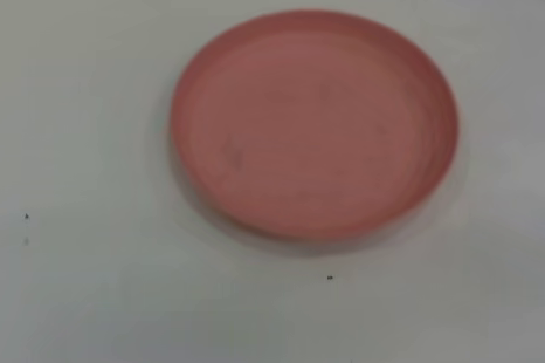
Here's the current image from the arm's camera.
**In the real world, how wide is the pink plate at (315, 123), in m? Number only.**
0.201

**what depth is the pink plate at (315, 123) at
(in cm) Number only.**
51.7

